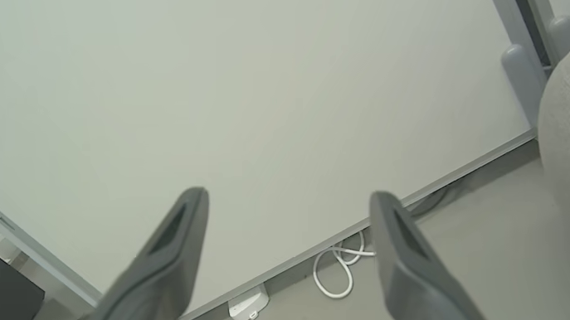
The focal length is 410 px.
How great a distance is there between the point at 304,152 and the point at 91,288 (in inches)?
23.26

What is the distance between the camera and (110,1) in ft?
2.04

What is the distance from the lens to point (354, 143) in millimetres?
727

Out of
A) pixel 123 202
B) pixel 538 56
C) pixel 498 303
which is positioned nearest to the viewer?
pixel 498 303

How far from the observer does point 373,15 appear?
62.5cm

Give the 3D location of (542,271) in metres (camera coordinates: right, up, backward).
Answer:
(0.384, -0.167, -0.583)

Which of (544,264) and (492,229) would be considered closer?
(544,264)

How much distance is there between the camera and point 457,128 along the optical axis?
2.336ft

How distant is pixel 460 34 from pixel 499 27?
6.1 cm

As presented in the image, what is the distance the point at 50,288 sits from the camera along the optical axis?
2082mm

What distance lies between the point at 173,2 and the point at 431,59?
41.0 cm

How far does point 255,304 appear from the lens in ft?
3.00

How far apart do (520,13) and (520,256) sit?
15.00 inches

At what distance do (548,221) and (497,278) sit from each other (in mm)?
129

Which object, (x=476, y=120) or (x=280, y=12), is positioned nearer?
(x=280, y=12)

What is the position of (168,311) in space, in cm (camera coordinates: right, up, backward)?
(-2.4, -3.1, -8.1)

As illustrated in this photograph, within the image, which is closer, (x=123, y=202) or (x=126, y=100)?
(x=126, y=100)

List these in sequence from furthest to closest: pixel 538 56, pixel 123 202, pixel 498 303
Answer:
pixel 123 202 > pixel 538 56 > pixel 498 303

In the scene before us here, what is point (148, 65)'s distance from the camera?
668mm

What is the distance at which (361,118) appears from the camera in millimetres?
705

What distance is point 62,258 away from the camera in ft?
2.85

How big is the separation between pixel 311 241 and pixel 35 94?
0.57 metres

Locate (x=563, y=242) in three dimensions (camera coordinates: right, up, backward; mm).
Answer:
(425, -126, -595)
